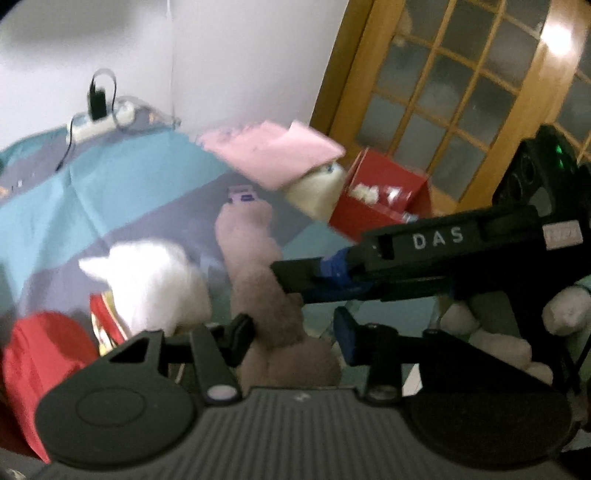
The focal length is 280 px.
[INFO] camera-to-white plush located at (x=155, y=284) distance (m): 0.165
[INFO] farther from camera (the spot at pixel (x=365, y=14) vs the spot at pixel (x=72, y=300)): spot at pixel (x=365, y=14)
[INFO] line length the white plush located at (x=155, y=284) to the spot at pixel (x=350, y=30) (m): 1.324
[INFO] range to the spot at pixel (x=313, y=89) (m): 1.123
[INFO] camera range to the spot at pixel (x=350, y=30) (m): 0.962
